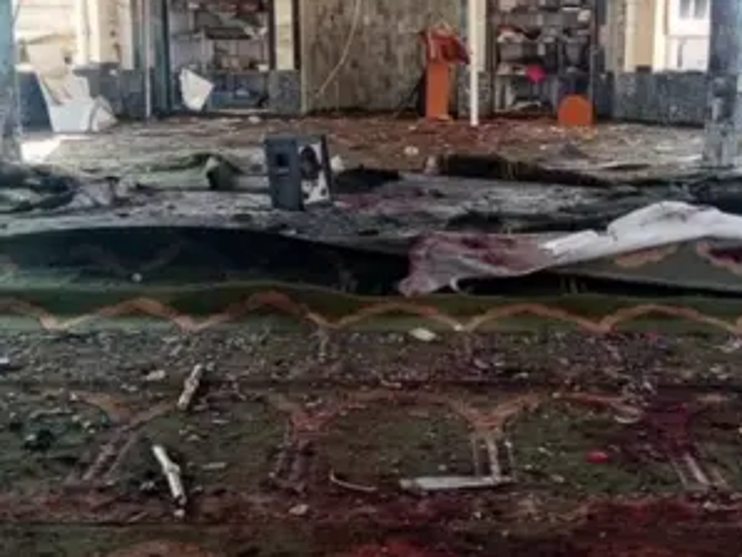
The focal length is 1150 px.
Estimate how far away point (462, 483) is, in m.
3.295
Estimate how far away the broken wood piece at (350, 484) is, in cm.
327.4
